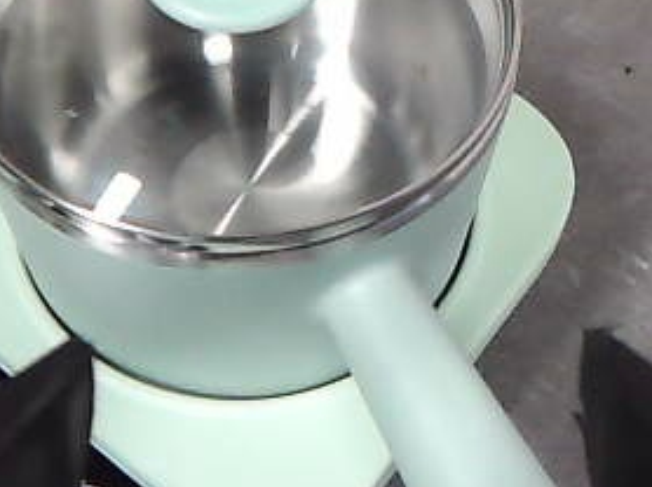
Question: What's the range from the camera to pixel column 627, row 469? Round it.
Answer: It's roughly 11 centimeters from the lens.

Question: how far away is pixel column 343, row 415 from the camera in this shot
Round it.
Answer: Approximately 32 centimeters.

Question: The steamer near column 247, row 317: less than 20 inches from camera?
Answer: Yes.

